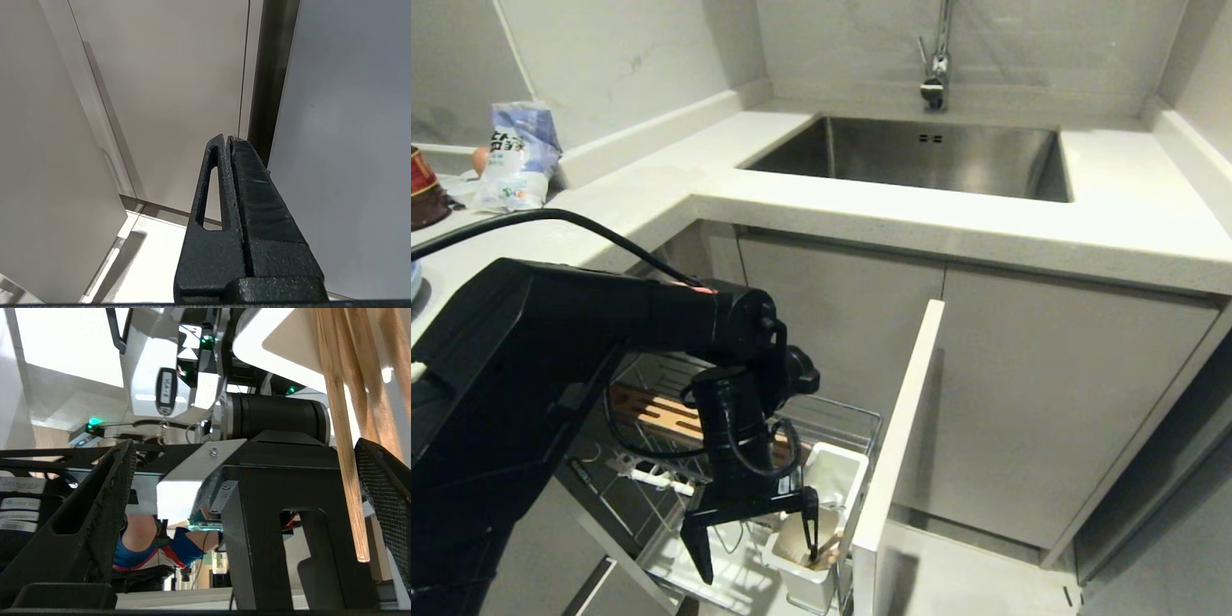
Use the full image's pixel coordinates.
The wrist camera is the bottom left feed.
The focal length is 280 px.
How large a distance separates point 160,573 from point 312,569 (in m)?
1.327

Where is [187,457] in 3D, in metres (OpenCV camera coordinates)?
(-0.023, -0.005, 0.354)

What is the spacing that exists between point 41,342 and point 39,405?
17.40 inches

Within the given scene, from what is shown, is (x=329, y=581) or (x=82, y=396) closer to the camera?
(x=329, y=581)

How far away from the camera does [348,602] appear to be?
28.8 cm

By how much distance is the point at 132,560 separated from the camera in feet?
4.792

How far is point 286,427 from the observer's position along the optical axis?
42.5 centimetres

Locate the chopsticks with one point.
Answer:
(343, 436)

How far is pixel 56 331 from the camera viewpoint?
35.18 inches

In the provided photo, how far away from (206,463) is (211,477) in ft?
0.059

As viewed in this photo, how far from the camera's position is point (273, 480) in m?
0.352

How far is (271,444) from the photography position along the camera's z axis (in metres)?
0.379

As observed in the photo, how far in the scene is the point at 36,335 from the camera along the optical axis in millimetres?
906

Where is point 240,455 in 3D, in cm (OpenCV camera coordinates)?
(4.5, -0.8, 36.1)

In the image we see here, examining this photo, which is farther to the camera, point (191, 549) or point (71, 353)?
point (191, 549)

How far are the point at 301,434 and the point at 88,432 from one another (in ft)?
4.466

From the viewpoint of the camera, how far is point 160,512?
0.406 meters

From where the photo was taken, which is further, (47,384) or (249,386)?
(47,384)
